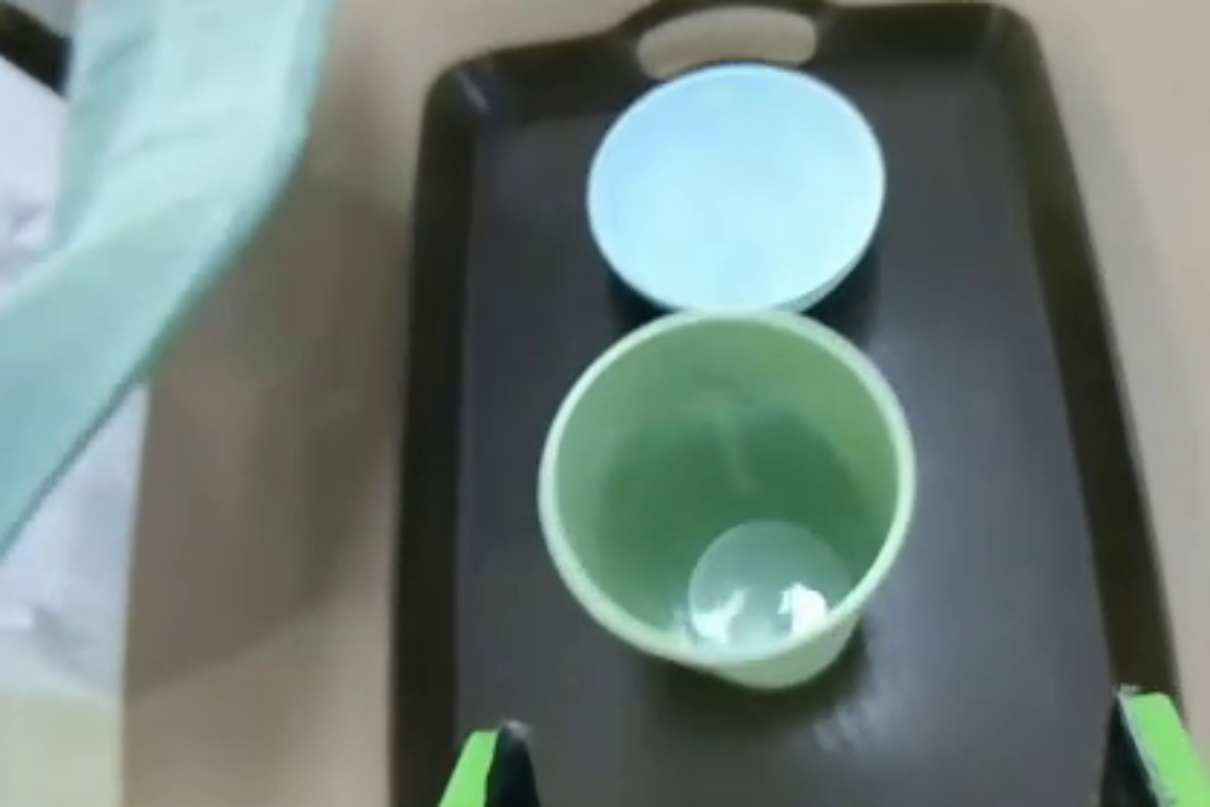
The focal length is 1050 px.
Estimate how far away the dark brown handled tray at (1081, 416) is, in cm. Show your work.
Real size ~ 28.6 cm
Edges: (401, 471), (1138, 482)
Size in the image = sqrt((1138 - 401)**2 + (482 - 471)**2) = 737 px
Depth = focal length * real size / size in the image = 1050 * 28.6 / 737 = 40.7 cm
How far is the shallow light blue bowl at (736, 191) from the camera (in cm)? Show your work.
Real size ~ 11.6 cm
Edges: (586, 185), (885, 185)
Size in the image = 885 - 586 = 299 px
Depth = focal length * real size / size in the image = 1050 * 11.6 / 299 = 40.7 cm
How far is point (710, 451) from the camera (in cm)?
32.2
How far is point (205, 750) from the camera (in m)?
0.39
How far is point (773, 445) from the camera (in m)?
0.33
